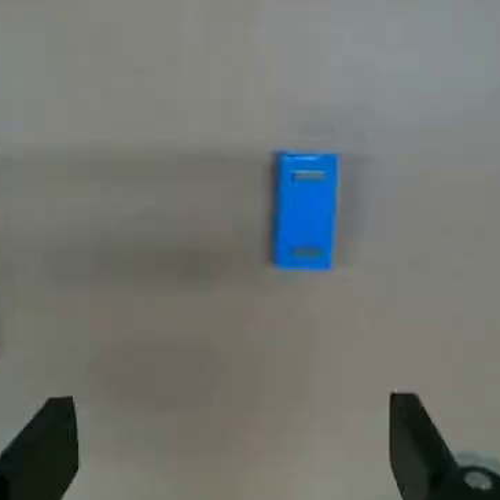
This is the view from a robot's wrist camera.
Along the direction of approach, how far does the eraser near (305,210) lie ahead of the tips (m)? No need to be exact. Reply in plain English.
Depth-wise, along the approach, the eraser near (305,210) lies in front of the fingers by 0.33 meters.
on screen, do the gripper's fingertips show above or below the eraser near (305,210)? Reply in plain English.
The gripper's fingertips appear below the eraser near (305,210) in the shot.
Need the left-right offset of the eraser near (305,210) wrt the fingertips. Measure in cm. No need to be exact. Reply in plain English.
The arm's lateral step to align the jaws with the eraser near (305,210) is 4 centimeters to the right.
